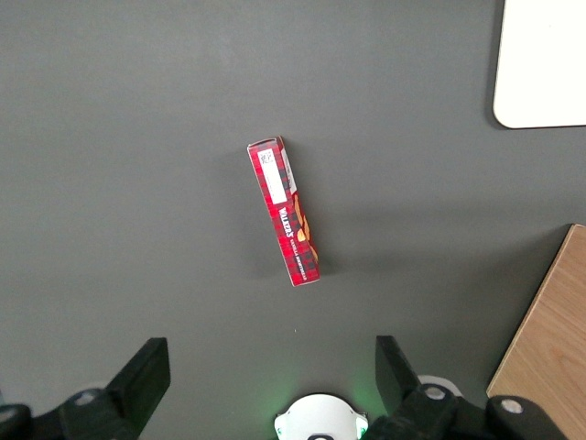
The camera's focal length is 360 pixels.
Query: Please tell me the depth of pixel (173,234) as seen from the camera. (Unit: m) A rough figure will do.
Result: about 0.62 m
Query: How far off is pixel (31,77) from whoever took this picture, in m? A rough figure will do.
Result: about 0.55 m
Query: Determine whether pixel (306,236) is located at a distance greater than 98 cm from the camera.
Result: no
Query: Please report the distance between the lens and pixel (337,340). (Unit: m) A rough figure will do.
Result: about 0.67 m
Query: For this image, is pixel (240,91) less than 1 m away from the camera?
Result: yes
